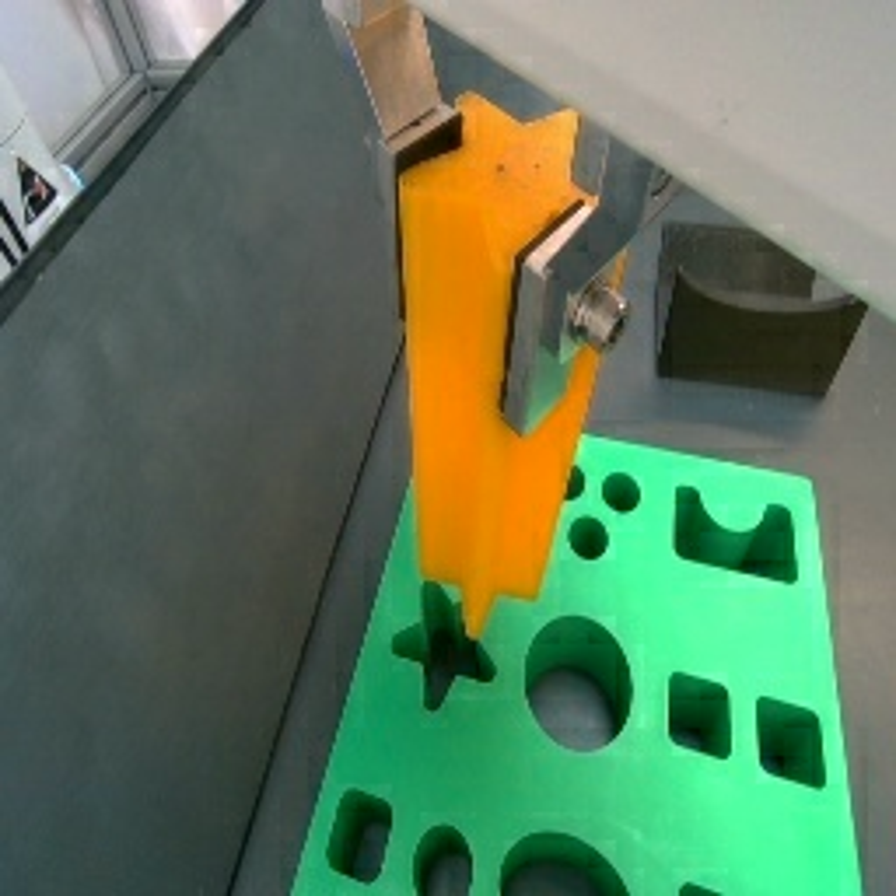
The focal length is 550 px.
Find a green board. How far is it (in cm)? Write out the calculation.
Location: (687, 593)
Edge pixels: (358, 666), (831, 666)
Size in the image = 831 − 358 = 473 px
True size ≈ 23.3 cm
Depth = focal length × true size ÷ size in the image = 550 × 23.3 ÷ 473 = 27.1 cm
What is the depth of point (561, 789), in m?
0.250
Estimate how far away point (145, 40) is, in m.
0.868
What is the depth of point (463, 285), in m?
0.133
